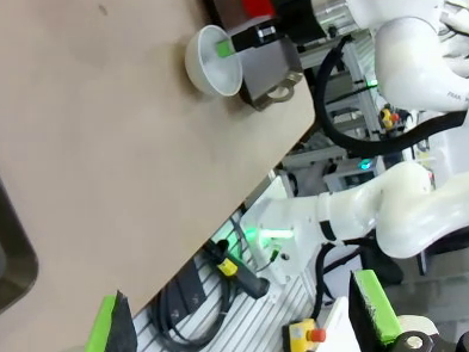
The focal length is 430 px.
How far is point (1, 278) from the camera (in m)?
0.377
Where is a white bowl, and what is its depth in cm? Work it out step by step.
Pixel: (216, 75)
Edge pixels: (197, 33), (228, 95)
Span in the image = √((228 − 197)² + (95 − 33)²) = 69 px
Physical span ≈ 11.5 cm
Distance from the camera = focal length × physical span / span in the image = 430 × 11.5 / 69 = 71.7 cm
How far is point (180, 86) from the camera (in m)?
0.725
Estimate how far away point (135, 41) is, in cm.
65.9
